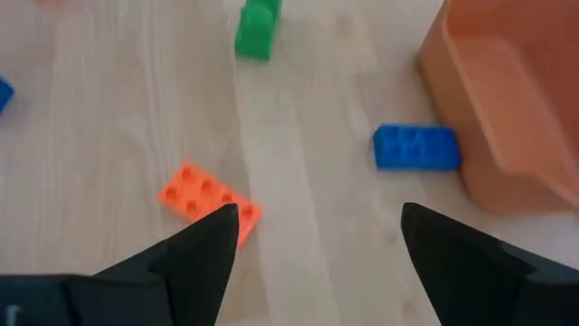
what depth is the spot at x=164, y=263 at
I'd say 6.3cm.
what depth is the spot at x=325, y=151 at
I'd say 23.6cm.
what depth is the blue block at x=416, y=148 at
I'd say 22.7cm.
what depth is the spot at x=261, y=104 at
I'd say 24.3cm.
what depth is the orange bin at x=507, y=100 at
I'd say 28.3cm.
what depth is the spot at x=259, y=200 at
I'd say 21.4cm.
